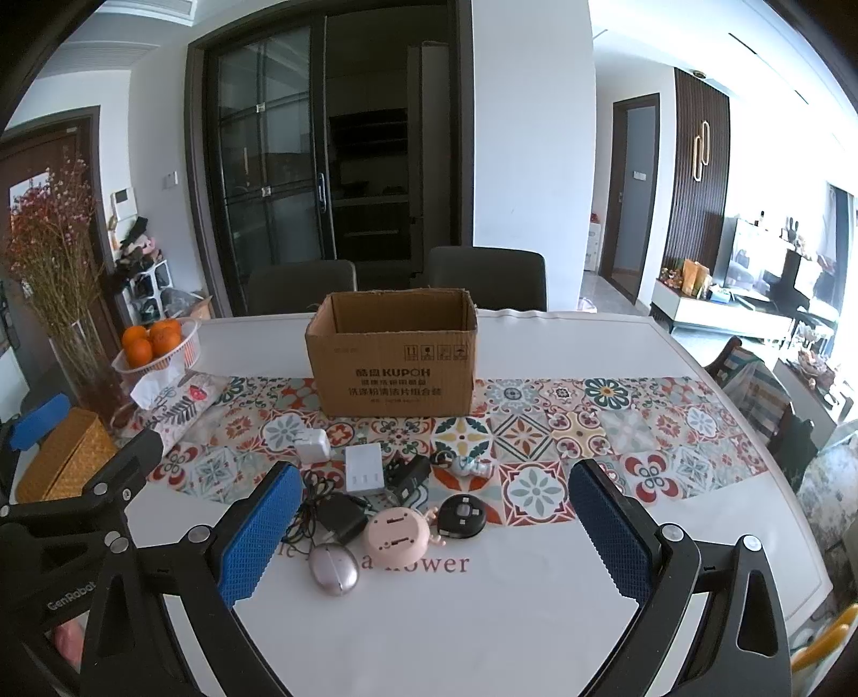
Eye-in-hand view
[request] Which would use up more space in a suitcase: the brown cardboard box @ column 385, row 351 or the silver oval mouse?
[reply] the brown cardboard box
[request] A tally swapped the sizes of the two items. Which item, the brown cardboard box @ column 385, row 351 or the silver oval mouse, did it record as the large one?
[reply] the silver oval mouse
